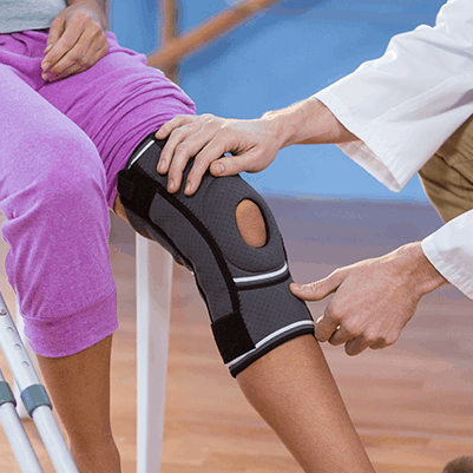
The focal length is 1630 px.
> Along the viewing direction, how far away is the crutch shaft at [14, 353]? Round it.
Depth: 197 centimeters.
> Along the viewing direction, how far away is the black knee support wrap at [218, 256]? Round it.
Depth: 204 centimeters.
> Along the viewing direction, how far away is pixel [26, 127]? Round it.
Depth: 206 centimeters.
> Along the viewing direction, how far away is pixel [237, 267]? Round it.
Depth: 203 centimeters.
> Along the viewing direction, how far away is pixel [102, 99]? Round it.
Depth: 226 centimeters.
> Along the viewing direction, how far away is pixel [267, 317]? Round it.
Depth: 201 centimeters.
